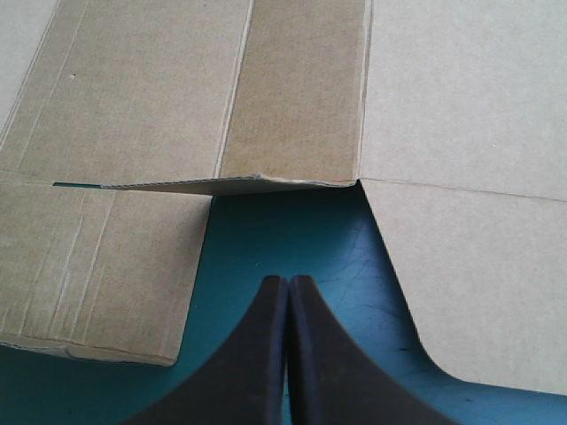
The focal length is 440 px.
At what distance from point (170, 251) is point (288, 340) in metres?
0.19

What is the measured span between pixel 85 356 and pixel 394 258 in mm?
186

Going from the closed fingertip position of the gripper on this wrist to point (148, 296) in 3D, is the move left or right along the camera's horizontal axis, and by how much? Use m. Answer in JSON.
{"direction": "left", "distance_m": 0.082}

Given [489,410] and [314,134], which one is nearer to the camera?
[489,410]

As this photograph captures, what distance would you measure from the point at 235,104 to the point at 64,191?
0.13 m

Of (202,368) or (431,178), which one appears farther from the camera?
(431,178)

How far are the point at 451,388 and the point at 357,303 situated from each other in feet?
0.20

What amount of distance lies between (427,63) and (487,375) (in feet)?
0.62

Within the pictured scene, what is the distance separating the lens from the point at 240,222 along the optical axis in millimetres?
273

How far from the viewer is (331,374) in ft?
0.24

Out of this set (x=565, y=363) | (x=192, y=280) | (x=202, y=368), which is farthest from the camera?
(x=192, y=280)

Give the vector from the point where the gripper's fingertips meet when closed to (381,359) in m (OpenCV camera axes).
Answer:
(0.049, 0.054, 0.104)

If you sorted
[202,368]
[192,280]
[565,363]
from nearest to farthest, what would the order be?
[202,368], [565,363], [192,280]

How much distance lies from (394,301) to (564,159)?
0.404 ft

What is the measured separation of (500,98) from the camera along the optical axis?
10.54 inches

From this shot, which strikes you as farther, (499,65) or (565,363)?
(499,65)

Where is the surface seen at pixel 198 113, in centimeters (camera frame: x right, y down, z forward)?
(-5.9, -5.5, 31.0)

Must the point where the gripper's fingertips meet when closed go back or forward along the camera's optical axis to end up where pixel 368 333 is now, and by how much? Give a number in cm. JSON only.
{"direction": "forward", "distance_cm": 11.0}

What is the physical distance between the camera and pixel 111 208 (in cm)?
29.4

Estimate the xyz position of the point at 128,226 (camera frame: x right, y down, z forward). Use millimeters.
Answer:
(-100, 22, 286)

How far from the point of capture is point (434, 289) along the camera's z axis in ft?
0.75

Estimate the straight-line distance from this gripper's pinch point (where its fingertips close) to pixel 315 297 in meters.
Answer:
0.02

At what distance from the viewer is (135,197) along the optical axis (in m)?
0.29

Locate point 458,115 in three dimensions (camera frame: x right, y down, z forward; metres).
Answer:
(0.107, -0.047, 0.268)

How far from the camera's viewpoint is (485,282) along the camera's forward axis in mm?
225

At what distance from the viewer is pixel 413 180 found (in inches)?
10.05

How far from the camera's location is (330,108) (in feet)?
0.94
